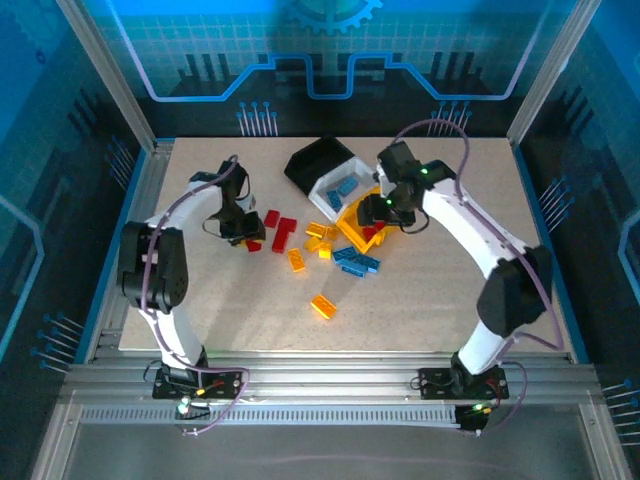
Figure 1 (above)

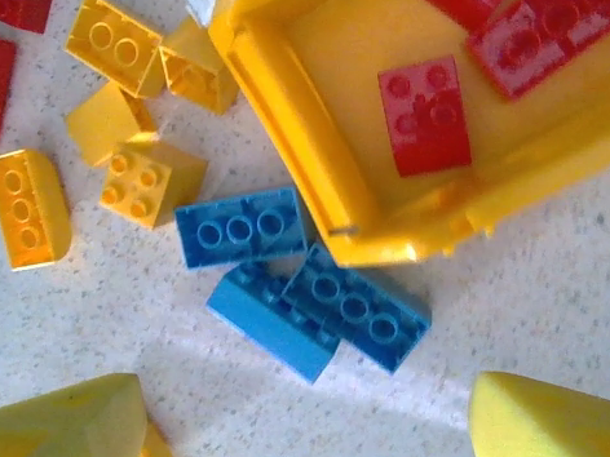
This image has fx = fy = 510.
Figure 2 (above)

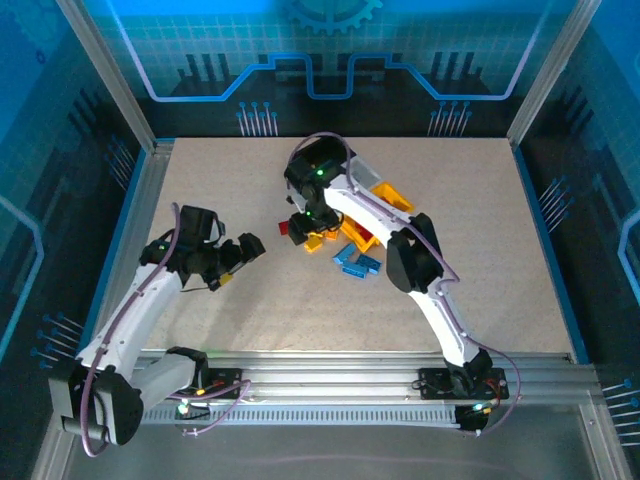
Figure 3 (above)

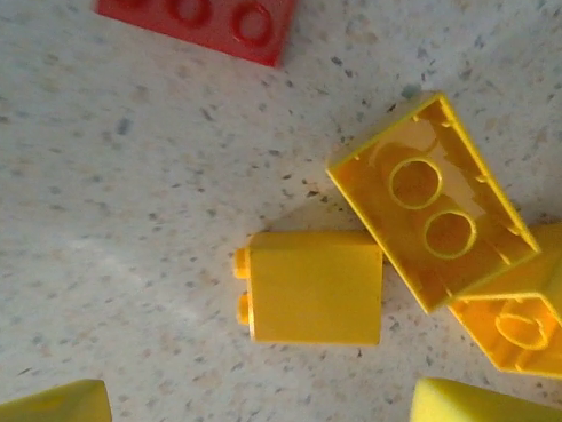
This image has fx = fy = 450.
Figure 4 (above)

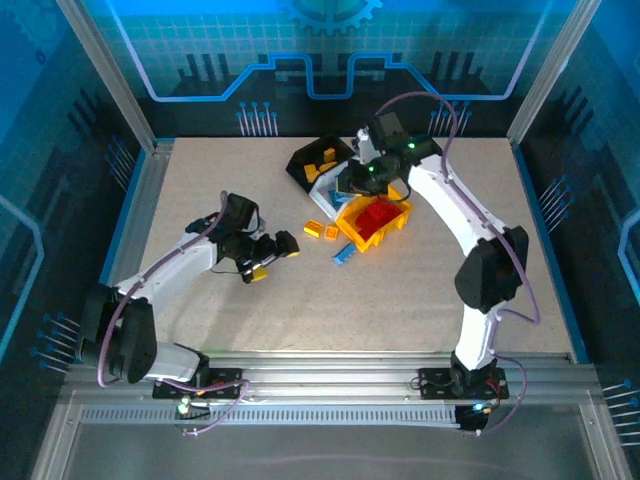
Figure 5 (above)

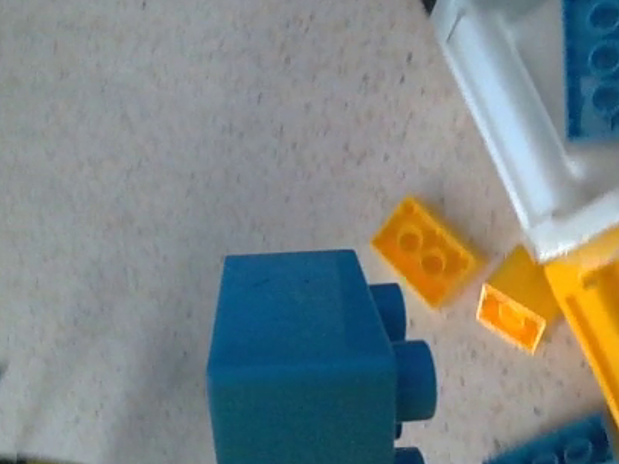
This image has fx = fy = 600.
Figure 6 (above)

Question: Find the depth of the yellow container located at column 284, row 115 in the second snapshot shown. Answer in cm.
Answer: Along the camera's viewing axis, the yellow container located at column 284, row 115 in the second snapshot shown is 20.7 cm out.

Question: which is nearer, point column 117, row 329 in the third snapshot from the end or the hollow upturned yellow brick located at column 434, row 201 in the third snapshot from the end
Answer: In the comparison between point column 117, row 329 in the third snapshot from the end and the hollow upturned yellow brick located at column 434, row 201 in the third snapshot from the end, the closer to the camera is the hollow upturned yellow brick located at column 434, row 201 in the third snapshot from the end.

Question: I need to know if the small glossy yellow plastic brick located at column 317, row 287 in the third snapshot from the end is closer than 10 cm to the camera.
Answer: No

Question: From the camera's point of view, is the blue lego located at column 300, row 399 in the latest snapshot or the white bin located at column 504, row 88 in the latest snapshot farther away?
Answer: Of the pair the white bin located at column 504, row 88 in the latest snapshot and the blue lego located at column 300, row 399 in the latest snapshot, the one farther out is the white bin.

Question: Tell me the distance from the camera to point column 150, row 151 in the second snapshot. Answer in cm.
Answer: The depth of point column 150, row 151 in the second snapshot is 24.0 cm.

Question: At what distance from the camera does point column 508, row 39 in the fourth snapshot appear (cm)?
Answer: The image puts point column 508, row 39 in the fourth snapshot at a depth of 12.3 cm.

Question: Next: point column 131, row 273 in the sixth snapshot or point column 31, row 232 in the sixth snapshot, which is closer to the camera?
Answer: Depth-wise, of point column 131, row 273 in the sixth snapshot and point column 31, row 232 in the sixth snapshot, the nearer is point column 131, row 273 in the sixth snapshot.

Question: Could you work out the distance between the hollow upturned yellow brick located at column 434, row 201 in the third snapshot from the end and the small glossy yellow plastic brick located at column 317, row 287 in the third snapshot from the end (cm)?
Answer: The distance from the hollow upturned yellow brick located at column 434, row 201 in the third snapshot from the end to the small glossy yellow plastic brick located at column 317, row 287 in the third snapshot from the end is 4.0 cm.

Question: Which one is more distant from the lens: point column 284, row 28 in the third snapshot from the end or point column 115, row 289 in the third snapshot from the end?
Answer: Of the pair point column 284, row 28 in the third snapshot from the end and point column 115, row 289 in the third snapshot from the end, the one farther out is point column 115, row 289 in the third snapshot from the end.

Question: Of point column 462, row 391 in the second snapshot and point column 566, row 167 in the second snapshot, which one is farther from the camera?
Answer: Of the pair point column 566, row 167 in the second snapshot and point column 462, row 391 in the second snapshot, the one farther out is point column 462, row 391 in the second snapshot.

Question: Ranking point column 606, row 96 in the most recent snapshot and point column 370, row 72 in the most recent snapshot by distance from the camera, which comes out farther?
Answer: For point column 606, row 96 in the most recent snapshot versus point column 370, row 72 in the most recent snapshot, the deeper object is point column 370, row 72 in the most recent snapshot.

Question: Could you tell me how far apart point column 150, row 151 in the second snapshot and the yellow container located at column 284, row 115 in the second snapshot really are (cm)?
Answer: As the crow flies, point column 150, row 151 in the second snapshot to the yellow container located at column 284, row 115 in the second snapshot is 7.4 cm.

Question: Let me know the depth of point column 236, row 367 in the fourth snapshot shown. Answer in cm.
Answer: The estimated depth of point column 236, row 367 in the fourth snapshot shown from the camera is 15.7 cm.

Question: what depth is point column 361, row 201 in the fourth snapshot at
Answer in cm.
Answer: The distance from the camera to point column 361, row 201 in the fourth snapshot comes out to 11.5 cm.

